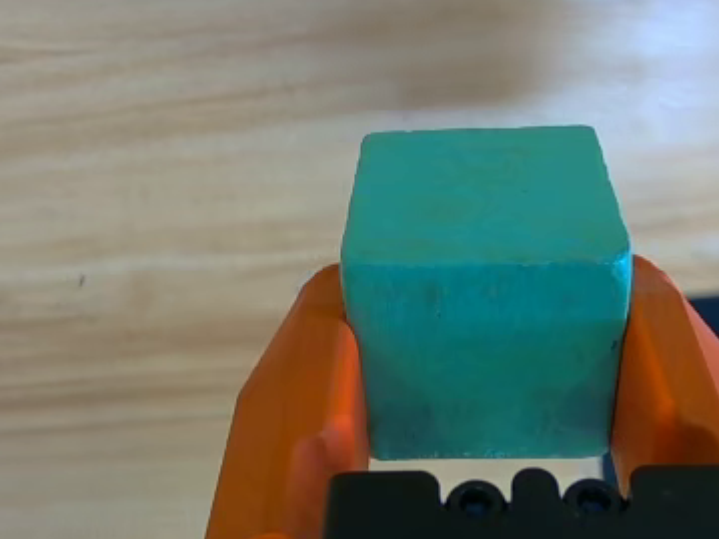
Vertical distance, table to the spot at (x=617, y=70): 0.0in
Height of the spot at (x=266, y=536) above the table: 5.2in
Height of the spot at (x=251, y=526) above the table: 5.2in
